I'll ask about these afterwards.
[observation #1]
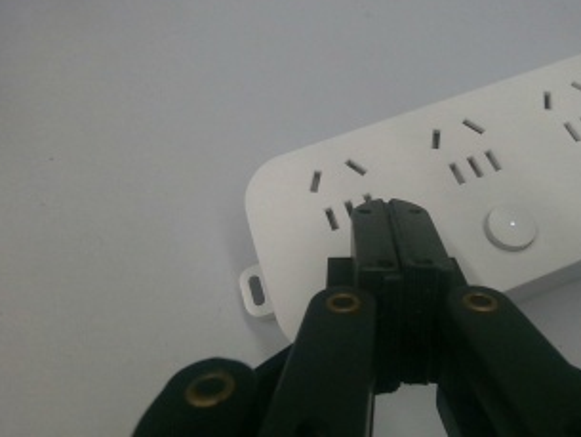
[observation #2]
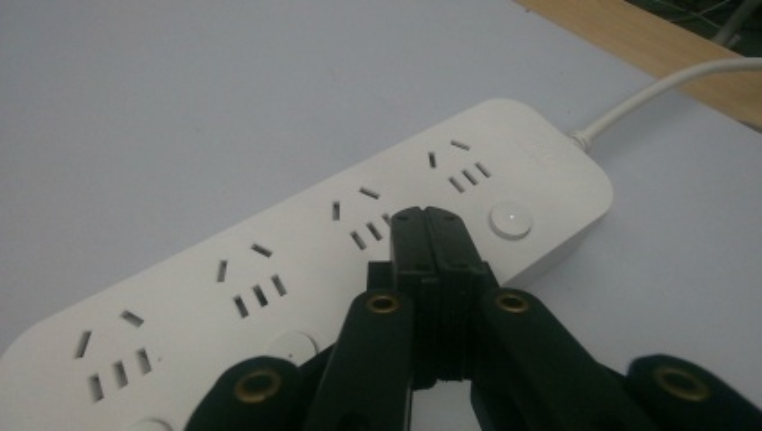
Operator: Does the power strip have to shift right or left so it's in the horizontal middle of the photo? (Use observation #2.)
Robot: right
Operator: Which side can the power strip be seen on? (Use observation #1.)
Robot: right
